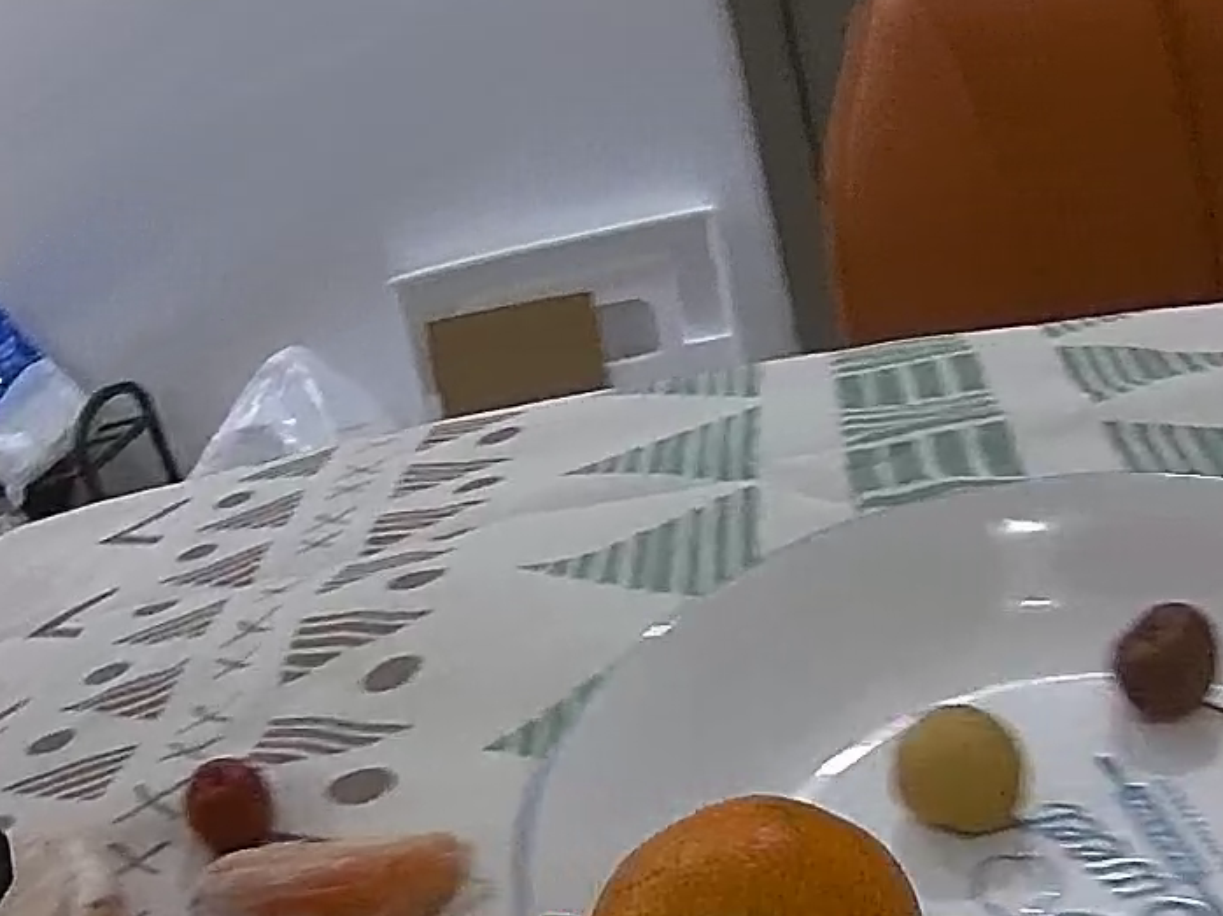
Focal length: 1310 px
Is the yellow-green fruit at x=962, y=764 to the right of the red fruit at x=232, y=811 or to the left of it, in the image? -> right
Is the yellow-green fruit at x=962, y=764 too wide to fit between gripper fingers opened all the way to 10 millimetres? -> yes
